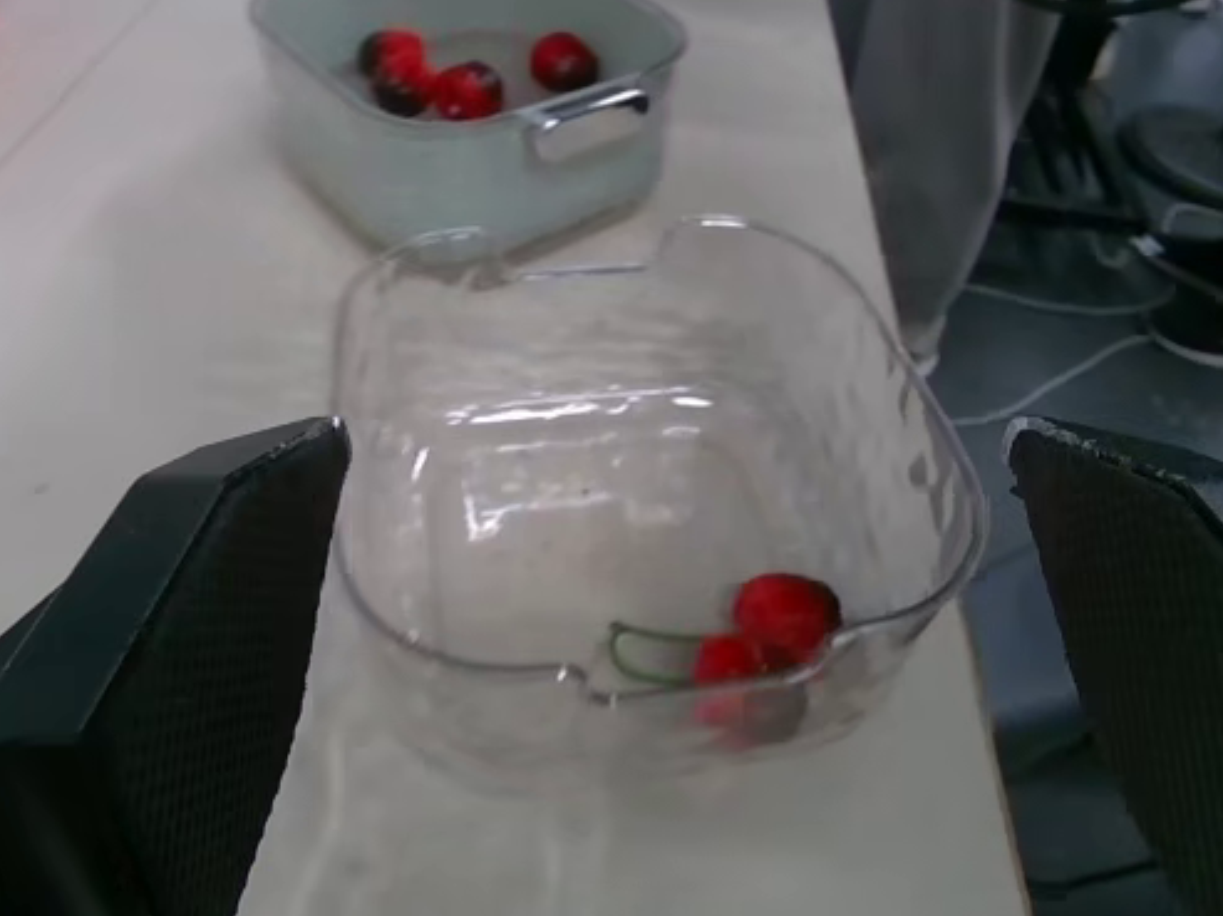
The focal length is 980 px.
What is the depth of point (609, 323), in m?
0.370
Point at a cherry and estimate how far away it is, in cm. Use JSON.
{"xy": [566, 65], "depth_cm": 45.2}
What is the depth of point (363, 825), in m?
0.235
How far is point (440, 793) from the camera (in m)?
0.243
